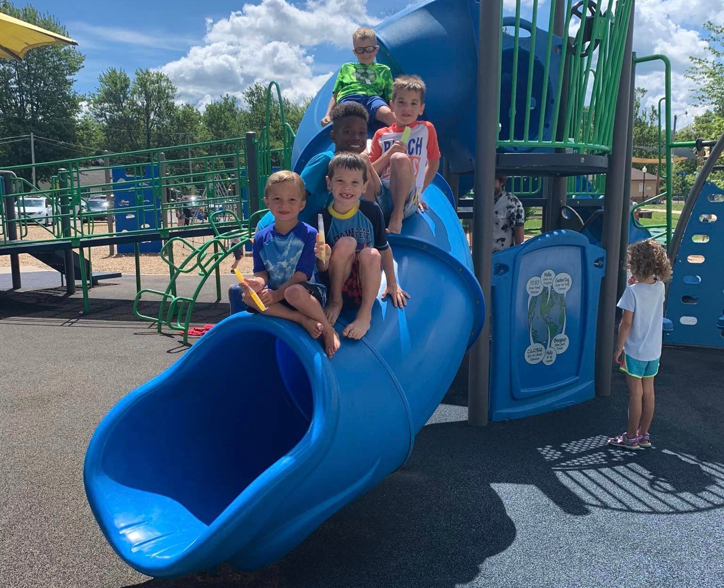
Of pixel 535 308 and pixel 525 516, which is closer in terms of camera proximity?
pixel 525 516

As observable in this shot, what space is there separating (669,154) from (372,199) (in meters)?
4.50

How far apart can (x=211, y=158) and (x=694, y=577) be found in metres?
8.88

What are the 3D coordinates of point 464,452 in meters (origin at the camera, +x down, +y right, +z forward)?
(1.07, 0.69, 4.05)

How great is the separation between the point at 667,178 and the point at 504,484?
4.35 m

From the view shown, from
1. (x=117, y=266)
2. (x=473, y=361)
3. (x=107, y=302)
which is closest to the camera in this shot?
(x=473, y=361)

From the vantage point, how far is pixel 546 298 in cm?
469

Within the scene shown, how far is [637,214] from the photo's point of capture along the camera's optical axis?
34.5 ft

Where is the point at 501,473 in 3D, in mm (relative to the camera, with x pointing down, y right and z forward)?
(1114, 867, 3742)

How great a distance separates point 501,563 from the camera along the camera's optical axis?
2799mm

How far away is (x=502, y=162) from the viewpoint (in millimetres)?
4324

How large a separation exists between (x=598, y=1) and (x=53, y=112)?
50.6m

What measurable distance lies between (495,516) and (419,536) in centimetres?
46

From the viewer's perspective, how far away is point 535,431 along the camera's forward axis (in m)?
4.45

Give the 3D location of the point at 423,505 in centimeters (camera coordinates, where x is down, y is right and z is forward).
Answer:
(118, 34, 334)

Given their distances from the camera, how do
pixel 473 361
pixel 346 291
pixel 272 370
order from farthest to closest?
pixel 473 361 → pixel 272 370 → pixel 346 291

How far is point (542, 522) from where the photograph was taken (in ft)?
10.4

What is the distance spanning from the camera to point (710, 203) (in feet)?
20.0

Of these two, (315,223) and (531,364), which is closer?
(315,223)

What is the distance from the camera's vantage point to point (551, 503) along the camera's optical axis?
340cm

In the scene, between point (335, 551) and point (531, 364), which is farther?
point (531, 364)

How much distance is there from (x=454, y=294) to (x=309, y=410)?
1120mm

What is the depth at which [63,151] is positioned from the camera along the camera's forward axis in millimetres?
46812
